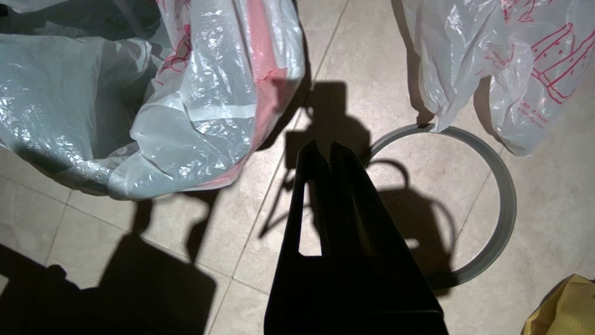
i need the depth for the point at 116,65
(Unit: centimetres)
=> 31.8 centimeters.
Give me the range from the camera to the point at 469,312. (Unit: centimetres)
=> 51.9 centimeters.
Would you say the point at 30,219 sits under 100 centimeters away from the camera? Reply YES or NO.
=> YES.
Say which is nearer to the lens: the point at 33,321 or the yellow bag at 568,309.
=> The yellow bag at 568,309.
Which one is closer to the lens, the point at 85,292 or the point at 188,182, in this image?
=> The point at 188,182.
